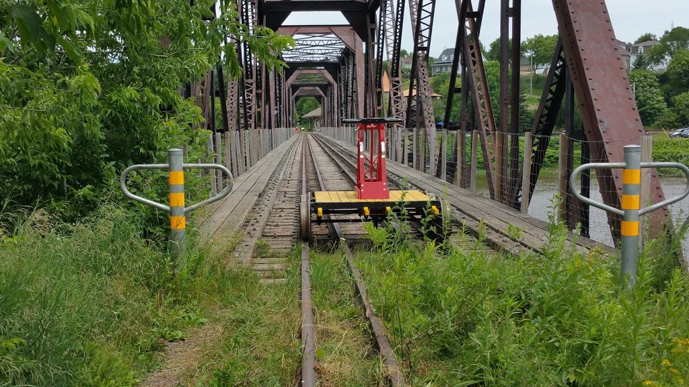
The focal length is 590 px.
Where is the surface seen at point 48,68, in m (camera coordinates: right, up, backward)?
(-2.61, 1.11, -5.18)

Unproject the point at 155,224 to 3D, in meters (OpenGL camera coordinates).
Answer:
(-1.96, -0.32, -6.11)

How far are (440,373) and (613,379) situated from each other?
2.87 feet

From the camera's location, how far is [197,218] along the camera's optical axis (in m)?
8.28

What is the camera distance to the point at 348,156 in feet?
94.2

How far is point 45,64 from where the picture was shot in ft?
17.5

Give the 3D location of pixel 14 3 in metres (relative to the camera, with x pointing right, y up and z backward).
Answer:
(-1.72, 0.99, -3.06)

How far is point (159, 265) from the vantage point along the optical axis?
492 centimetres

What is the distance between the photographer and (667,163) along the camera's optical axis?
4293 mm

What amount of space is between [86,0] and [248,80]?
23.3m

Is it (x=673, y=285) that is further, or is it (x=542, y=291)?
(x=542, y=291)

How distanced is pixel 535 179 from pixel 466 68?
4.19 meters

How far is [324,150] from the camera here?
4025 cm

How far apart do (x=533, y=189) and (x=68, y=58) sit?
6866 mm

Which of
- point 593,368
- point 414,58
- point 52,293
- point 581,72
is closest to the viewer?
point 593,368

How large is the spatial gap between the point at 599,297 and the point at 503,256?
188 centimetres

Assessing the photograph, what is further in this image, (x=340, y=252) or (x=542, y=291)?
(x=340, y=252)

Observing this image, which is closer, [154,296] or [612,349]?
[612,349]

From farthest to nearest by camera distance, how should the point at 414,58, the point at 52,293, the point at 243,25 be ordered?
the point at 414,58 → the point at 243,25 → the point at 52,293

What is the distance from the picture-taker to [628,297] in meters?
3.72

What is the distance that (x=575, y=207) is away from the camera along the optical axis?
7.42m

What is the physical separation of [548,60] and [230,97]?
64777mm

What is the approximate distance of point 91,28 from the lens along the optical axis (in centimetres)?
282
